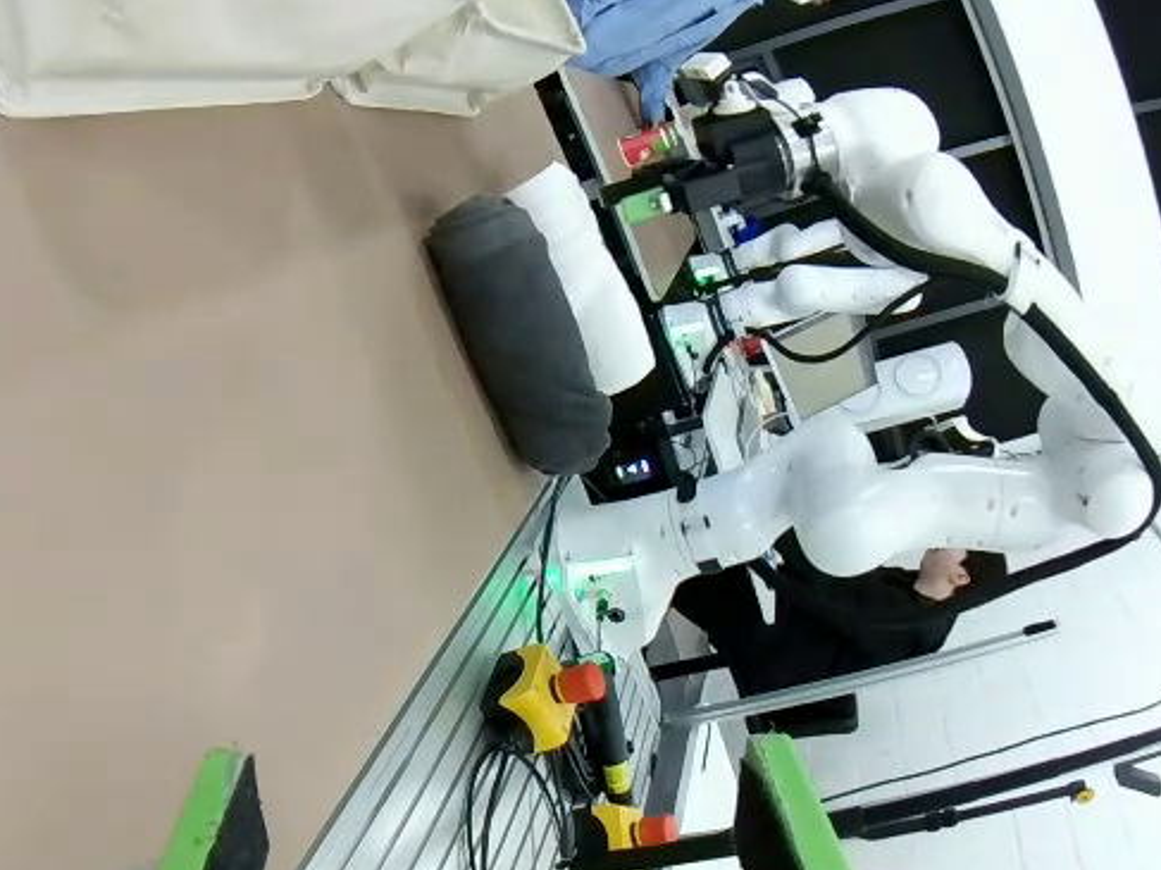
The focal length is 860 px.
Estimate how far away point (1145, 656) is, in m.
2.408
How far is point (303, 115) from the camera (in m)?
0.485
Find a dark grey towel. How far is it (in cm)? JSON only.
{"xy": [513, 330], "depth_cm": 58.8}
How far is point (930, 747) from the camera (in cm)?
260.1
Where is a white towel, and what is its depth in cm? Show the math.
Pixel: (590, 275)
Opposite edges: (538, 175), (634, 383)
Size in pixels = √((634 − 538)² + (383 − 175)²) = 229 px
Real size ≈ 20.7 cm
Distance from the camera = focal length × real size / size in pixels = 860 × 20.7 / 229 = 77.7 cm
